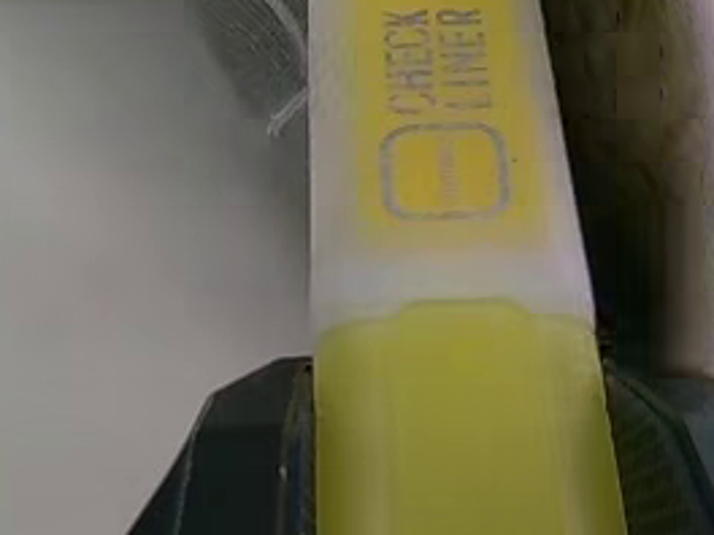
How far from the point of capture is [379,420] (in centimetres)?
8.5

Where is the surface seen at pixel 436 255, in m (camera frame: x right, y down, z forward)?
(0.007, -0.001, 0.094)

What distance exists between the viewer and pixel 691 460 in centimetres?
7.2

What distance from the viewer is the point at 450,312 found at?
0.090 meters

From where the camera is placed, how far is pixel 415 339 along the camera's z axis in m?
0.089

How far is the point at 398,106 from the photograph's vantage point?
0.104 metres

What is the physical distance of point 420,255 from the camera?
94 millimetres

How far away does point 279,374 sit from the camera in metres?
0.091

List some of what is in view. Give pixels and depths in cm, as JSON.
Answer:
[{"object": "highlighter", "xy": [453, 366], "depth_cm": 8.7}]

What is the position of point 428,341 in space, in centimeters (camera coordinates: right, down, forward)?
(0.6, 0.6, 8.9)

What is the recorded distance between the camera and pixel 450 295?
91 mm
